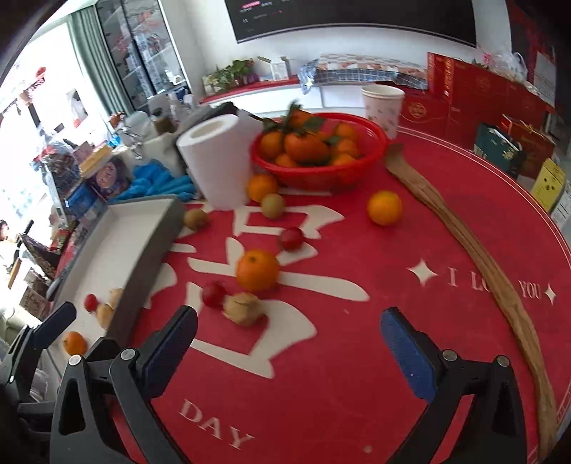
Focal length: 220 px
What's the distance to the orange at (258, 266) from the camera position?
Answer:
The orange at (258, 266) sits about 17.1 centimetres away.
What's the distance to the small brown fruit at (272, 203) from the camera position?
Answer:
The small brown fruit at (272, 203) sits about 22.6 centimetres away.
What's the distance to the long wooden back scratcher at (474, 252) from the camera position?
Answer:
The long wooden back scratcher at (474, 252) sits about 15.5 centimetres away.
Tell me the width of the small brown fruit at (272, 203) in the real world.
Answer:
I'd estimate 2.5 centimetres.
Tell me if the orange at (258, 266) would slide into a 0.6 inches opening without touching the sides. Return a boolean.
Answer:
false
